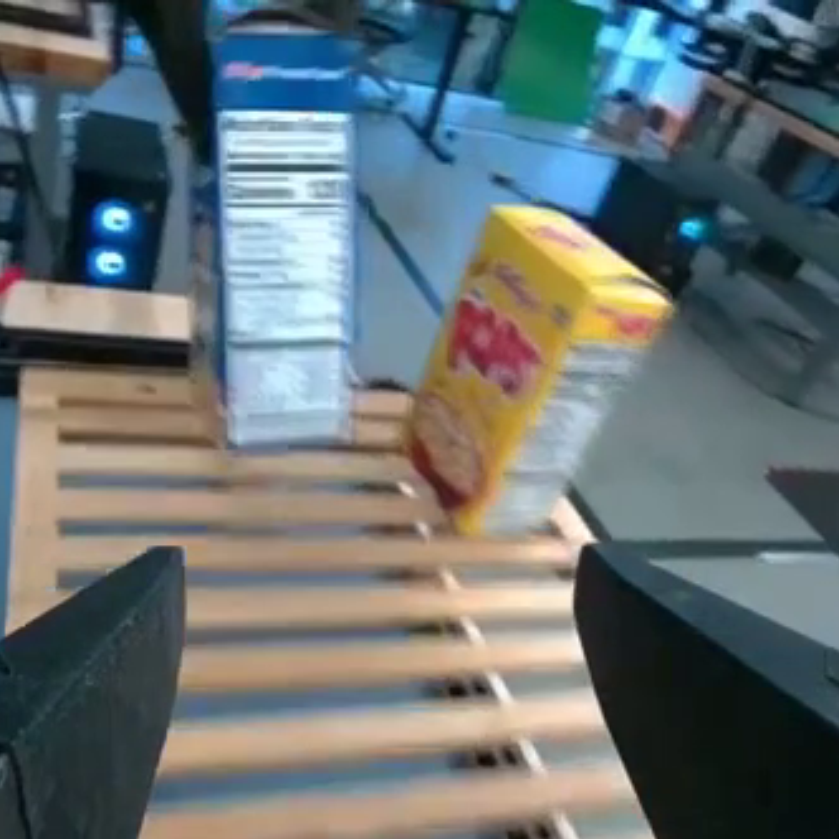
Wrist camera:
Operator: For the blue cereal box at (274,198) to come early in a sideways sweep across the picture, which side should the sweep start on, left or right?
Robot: left
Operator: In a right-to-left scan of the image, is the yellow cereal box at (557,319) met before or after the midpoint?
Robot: before
